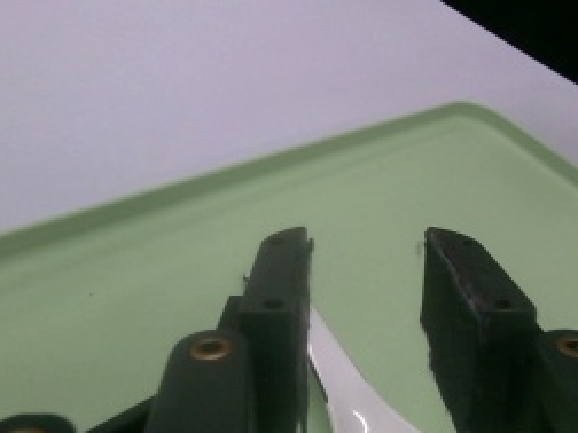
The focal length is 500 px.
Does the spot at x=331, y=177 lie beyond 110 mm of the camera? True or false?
true

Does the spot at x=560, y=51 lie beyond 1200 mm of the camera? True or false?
false

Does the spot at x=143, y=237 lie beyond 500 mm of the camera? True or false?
false

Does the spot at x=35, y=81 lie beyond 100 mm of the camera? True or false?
true

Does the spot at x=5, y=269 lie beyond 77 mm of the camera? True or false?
true

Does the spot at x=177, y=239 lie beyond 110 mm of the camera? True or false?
true

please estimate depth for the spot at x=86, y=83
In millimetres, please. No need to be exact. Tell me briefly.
293 mm or so.

